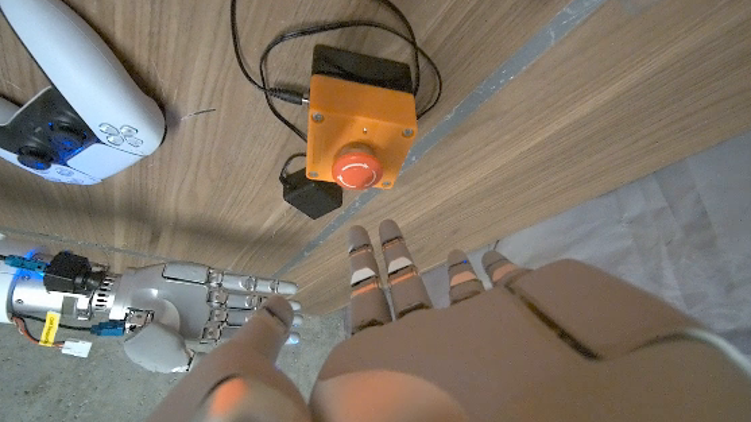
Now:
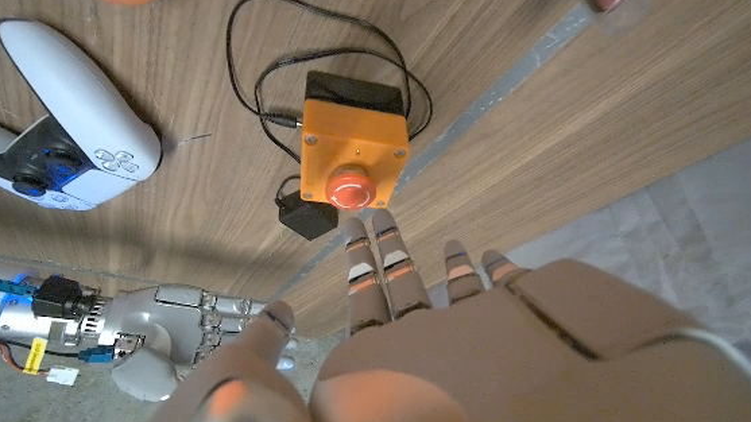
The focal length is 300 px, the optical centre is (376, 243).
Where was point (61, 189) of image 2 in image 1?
[66, 163]
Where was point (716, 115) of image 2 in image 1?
[733, 98]
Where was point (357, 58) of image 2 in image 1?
[366, 32]
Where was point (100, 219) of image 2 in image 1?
[105, 193]
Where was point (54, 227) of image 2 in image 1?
[59, 200]
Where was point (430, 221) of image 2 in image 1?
[435, 202]
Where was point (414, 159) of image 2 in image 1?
[421, 139]
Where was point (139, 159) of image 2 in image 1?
[143, 134]
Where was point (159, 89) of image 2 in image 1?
[162, 61]
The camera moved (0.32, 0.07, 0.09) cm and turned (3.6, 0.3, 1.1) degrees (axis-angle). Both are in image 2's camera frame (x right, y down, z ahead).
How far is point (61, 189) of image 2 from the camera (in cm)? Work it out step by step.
In image 1: (66, 163)
Lens distortion: small
With the camera's turn undone = (66, 163) rotated by (-3.6, -0.3, -1.1) degrees = (66, 188)
Shift in x = 66 - 61 = 5 px, too small to triangulate
Depth ~ 26.0 cm
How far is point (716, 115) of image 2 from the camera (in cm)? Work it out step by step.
In image 1: (733, 98)
Lens distortion: small, but non-square pixels can throw off triangulation
Depth ~ 28.9 cm
